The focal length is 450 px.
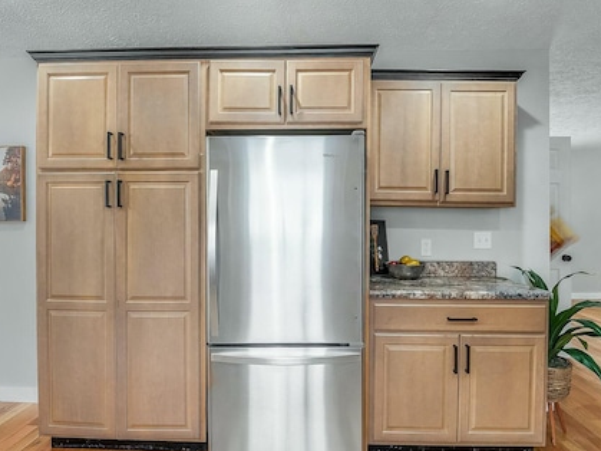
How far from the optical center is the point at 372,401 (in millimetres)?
2379

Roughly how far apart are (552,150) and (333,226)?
129 inches

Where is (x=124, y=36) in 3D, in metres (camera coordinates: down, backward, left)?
(-1.12, -2.69, 1.04)

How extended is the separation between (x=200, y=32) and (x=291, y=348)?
1852mm

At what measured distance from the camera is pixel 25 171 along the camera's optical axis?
3.14m

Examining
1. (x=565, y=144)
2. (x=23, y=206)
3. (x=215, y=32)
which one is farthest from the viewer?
(x=565, y=144)

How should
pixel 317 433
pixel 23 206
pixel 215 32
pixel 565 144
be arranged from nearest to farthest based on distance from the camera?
pixel 317 433
pixel 215 32
pixel 23 206
pixel 565 144

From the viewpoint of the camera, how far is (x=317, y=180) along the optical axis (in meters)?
2.19

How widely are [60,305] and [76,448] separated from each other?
0.83 metres

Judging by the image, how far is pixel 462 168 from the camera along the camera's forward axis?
8.65 ft

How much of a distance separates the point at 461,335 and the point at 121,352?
1832mm

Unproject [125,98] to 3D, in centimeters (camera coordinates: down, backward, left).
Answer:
(-69, -247, 95)

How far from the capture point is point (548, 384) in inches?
98.8

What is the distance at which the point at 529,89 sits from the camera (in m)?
2.87

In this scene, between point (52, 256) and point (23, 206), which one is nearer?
point (52, 256)

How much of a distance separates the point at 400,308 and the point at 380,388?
17.4 inches

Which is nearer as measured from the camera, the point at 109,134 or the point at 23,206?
the point at 109,134

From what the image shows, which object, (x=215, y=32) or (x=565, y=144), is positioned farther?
(x=565, y=144)

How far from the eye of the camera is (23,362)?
318cm

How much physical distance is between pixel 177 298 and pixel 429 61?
2.15 meters

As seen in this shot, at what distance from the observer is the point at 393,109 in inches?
104

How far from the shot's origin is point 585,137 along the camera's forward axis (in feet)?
19.5

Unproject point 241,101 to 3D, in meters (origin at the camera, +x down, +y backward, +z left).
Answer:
(-0.66, -2.39, 0.31)
